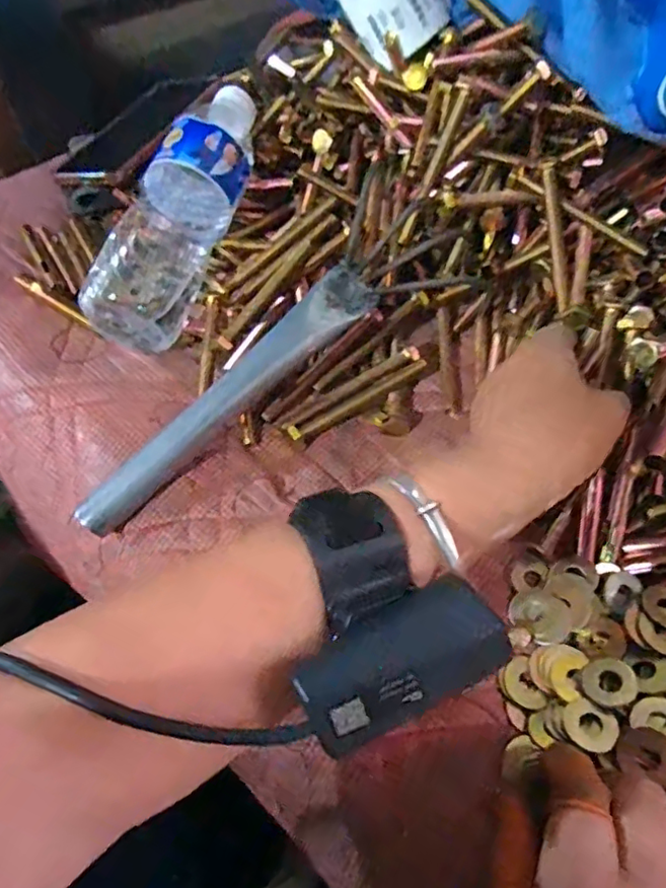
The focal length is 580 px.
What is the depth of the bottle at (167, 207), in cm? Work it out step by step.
Endpoints: (233, 85), (116, 343)
True size ≈ 20.4 cm
Size in pixels = sqrt((233 - 116)^2 + (343 - 85)^2) = 283 px
Distance = focal length * true size / size in pixels = 580 * 20.4 / 283 = 41.8 cm
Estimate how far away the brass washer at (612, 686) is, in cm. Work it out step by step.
Endpoints: (580, 683), (637, 683)
True size ≈ 2.7 cm
Size in pixels = 637 - 580 = 57 px
Distance = focal length * true size / size in pixels = 580 * 2.7 / 57 = 27.5 cm
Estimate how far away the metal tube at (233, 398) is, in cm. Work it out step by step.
Endpoints: (89, 531), (362, 277)
True size ≈ 22.2 cm
Size in pixels = sqrt((362 - 89)^2 + (531 - 277)^2) = 373 px
Distance = focal length * true size / size in pixels = 580 * 22.2 / 373 = 34.5 cm
